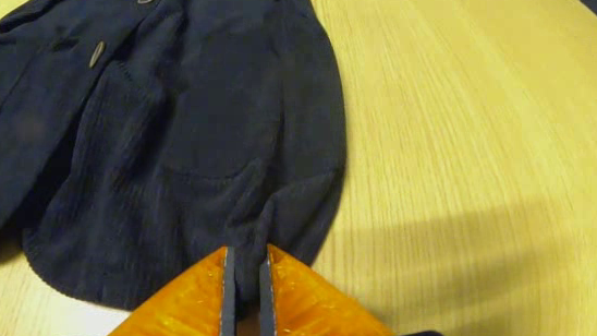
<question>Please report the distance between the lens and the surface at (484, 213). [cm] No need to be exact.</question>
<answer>18 cm</answer>
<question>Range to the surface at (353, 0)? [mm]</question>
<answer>313 mm</answer>
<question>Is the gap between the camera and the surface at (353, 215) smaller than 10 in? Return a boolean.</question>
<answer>true</answer>
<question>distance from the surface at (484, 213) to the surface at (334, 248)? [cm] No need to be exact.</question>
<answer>9 cm</answer>
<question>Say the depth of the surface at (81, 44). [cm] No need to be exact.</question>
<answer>24 cm</answer>
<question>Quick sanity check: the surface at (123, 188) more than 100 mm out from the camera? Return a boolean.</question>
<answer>true</answer>
